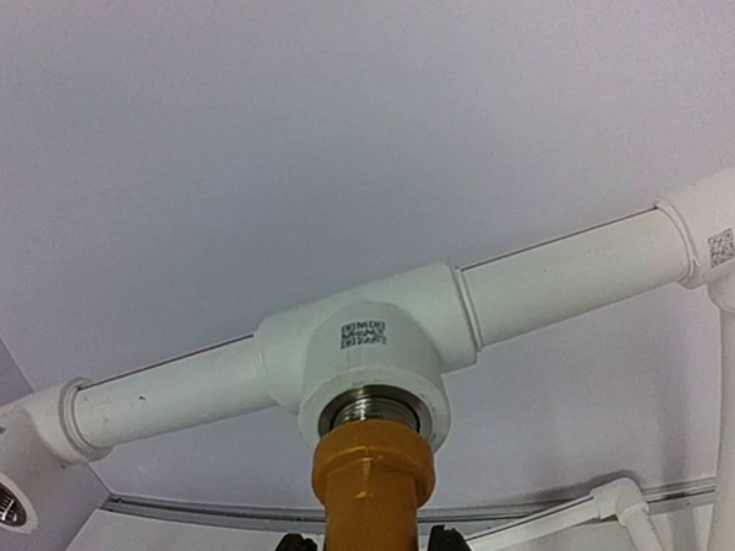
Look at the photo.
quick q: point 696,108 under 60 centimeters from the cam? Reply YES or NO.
YES.
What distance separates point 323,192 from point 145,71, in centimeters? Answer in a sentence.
A string stretched from point 323,192 to point 145,71 would measure 20.3 centimeters.
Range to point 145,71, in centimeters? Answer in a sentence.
The range from the camera to point 145,71 is 40.3 centimeters.
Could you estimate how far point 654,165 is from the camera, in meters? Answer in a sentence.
From the viewpoint of this photo, point 654,165 is 0.327 meters away.
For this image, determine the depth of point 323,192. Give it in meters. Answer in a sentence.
The camera sees point 323,192 at a depth of 0.415 meters.
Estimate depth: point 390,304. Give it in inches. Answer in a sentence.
The estimated depth of point 390,304 from the camera is 5.7 inches.
